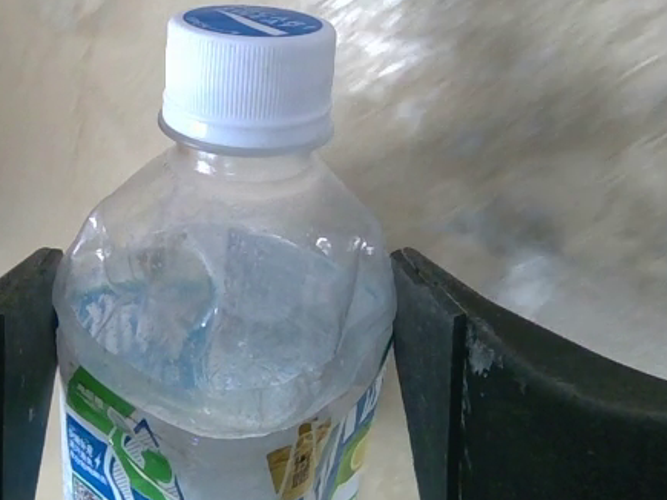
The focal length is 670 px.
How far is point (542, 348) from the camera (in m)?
0.09
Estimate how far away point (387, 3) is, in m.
0.15
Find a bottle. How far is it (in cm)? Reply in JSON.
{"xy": [226, 290], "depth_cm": 11.2}
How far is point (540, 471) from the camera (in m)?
0.07
